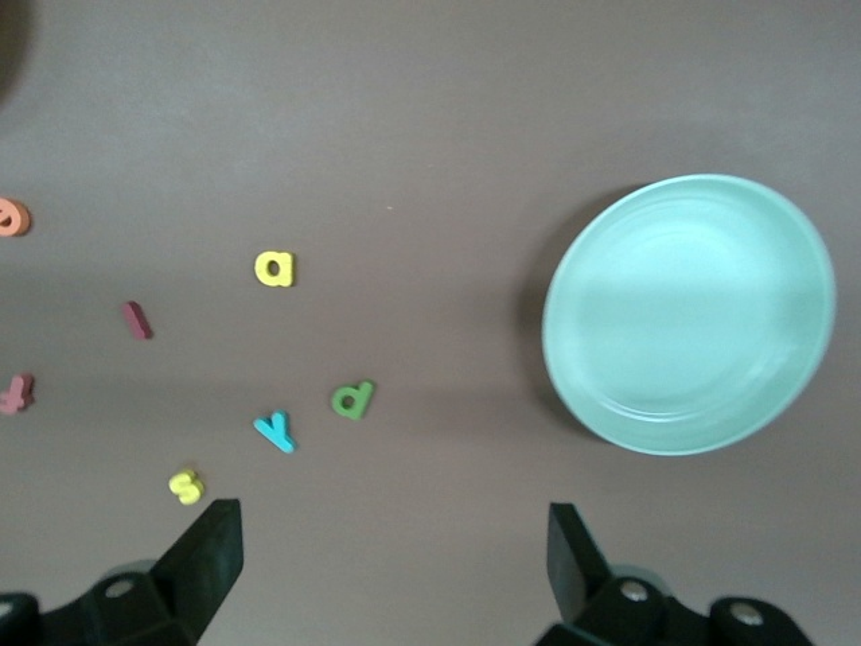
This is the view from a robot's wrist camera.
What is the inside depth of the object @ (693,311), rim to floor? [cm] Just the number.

2.2

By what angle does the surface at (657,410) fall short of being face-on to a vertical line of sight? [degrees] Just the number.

17

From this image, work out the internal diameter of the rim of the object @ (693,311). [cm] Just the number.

19.0

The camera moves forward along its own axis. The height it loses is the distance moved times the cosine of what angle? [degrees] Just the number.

14

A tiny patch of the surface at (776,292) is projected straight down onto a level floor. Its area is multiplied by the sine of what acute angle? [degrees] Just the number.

67

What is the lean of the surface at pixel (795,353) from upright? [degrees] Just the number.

52

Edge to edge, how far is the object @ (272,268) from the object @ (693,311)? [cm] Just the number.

17.7

